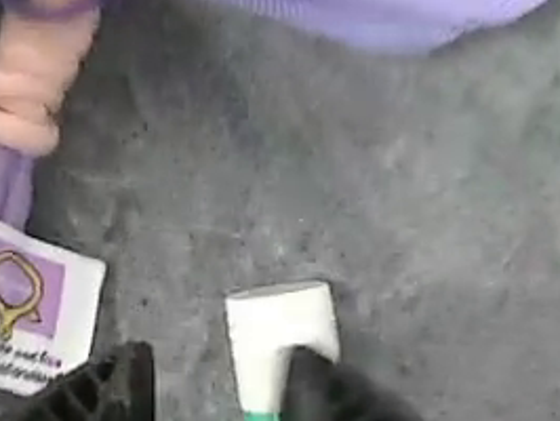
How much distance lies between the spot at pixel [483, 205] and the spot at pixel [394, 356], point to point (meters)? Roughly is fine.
0.04 meters
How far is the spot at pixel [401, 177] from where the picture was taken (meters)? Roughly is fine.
0.19 meters
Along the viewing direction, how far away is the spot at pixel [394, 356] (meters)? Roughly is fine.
0.19 meters
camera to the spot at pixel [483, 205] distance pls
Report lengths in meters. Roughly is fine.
0.19 meters
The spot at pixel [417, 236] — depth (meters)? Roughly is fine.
0.19 meters
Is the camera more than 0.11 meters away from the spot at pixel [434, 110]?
yes
